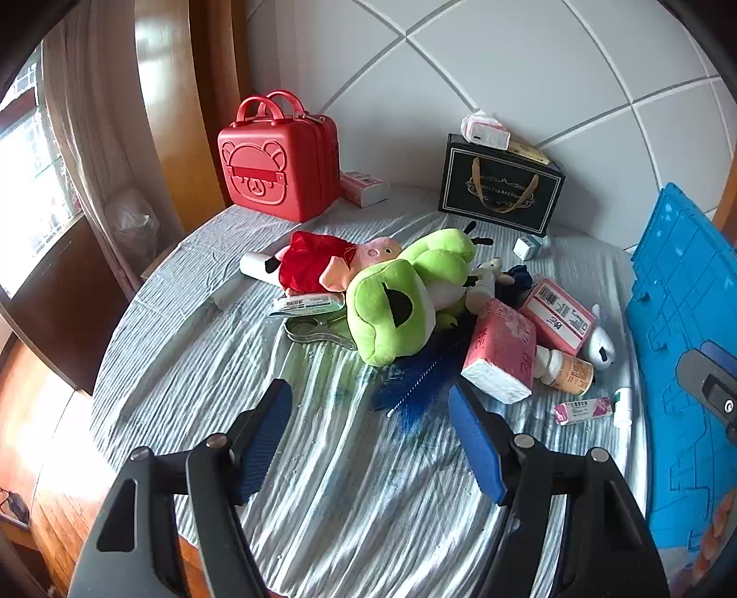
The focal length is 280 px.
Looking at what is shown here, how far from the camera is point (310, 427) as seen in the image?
31.8 cm

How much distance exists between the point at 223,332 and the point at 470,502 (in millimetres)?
423

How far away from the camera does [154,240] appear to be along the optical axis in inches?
40.66

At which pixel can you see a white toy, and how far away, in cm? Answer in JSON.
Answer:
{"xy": [601, 345], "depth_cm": 32.1}

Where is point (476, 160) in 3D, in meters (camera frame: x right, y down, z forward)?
(0.233, -0.323, 0.509)

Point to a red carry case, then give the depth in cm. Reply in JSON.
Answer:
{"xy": [279, 161], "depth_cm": 47.3}

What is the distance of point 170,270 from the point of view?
20.43 inches

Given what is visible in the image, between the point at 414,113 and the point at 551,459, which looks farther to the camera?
the point at 414,113

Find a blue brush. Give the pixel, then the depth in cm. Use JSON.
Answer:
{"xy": [424, 373], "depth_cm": 34.2}

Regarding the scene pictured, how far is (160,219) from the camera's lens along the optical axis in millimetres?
1065

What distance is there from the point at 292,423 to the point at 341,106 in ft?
2.480

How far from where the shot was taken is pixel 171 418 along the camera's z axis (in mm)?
309

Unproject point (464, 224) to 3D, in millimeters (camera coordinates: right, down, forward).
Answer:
(222, -200, 605)

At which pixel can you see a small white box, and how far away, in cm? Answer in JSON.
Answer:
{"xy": [528, 247], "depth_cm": 50.3}

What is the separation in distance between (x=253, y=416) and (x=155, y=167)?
1.438 metres

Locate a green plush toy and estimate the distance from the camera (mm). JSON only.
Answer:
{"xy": [396, 304], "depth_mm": 290}

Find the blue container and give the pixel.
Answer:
[651,322]

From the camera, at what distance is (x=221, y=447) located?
0.070m

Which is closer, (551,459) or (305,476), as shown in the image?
(551,459)

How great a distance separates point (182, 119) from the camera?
22.48 inches

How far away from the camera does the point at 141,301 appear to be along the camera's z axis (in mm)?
457

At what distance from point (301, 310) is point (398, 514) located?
291 mm

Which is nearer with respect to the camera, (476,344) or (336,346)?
(476,344)
